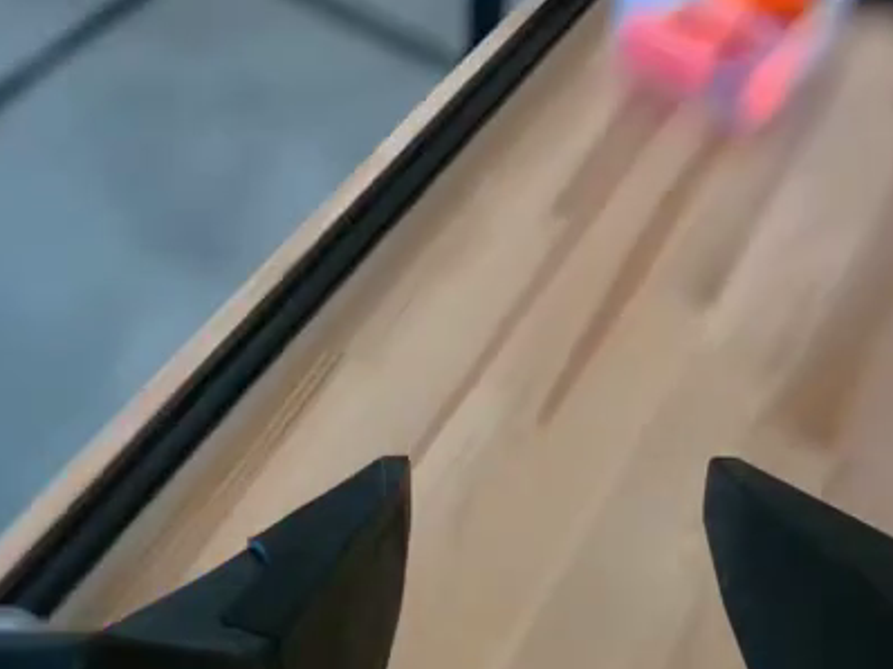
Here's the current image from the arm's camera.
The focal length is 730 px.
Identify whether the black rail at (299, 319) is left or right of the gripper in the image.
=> left
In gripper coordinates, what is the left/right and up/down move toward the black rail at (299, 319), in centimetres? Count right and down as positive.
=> -12.3, 5.5
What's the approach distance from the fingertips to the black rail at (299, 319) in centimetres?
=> 28.5
